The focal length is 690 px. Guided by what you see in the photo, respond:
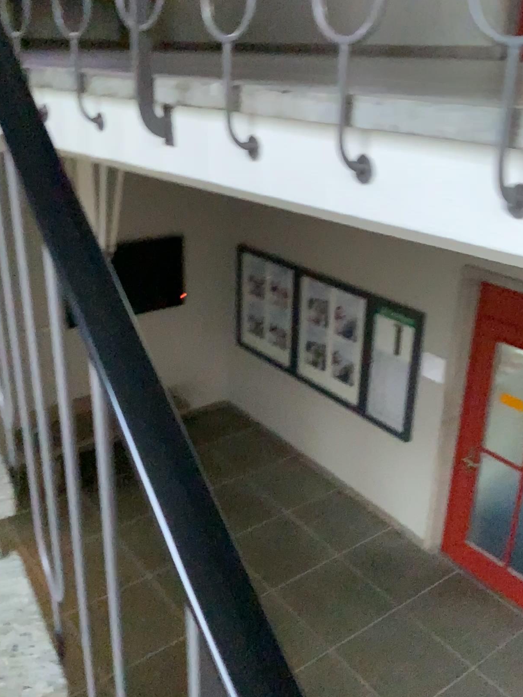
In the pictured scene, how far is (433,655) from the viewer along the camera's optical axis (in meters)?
4.93

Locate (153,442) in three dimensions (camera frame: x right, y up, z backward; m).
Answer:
(-0.08, -0.07, -0.52)

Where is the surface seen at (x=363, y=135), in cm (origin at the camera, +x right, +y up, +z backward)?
(17, 35, -113)

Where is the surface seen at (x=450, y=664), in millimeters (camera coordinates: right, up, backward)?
(1297, -2178, -4830)

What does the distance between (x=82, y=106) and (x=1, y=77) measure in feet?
2.98

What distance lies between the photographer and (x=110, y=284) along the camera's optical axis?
24.6 inches

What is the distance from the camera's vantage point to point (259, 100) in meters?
1.26

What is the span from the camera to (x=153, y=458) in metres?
0.52

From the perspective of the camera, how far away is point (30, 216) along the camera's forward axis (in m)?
0.83

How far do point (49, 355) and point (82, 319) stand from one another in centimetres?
25

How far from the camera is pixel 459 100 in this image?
102 centimetres

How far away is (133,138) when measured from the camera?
169 cm

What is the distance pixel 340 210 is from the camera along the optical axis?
4.06 feet

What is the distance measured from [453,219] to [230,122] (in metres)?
0.54

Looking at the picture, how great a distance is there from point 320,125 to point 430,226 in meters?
0.26

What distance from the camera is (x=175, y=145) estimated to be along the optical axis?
1.56 m

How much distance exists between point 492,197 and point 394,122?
19 cm
